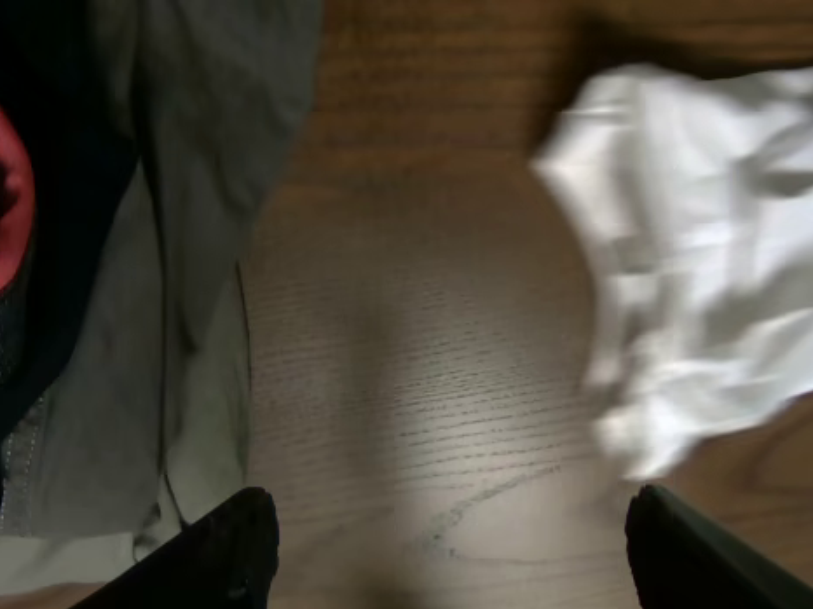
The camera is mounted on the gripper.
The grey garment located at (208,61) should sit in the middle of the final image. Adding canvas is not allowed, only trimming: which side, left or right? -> Right.
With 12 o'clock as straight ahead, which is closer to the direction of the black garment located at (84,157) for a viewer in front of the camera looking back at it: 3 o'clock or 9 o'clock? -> 3 o'clock.
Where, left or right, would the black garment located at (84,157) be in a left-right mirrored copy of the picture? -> Right.
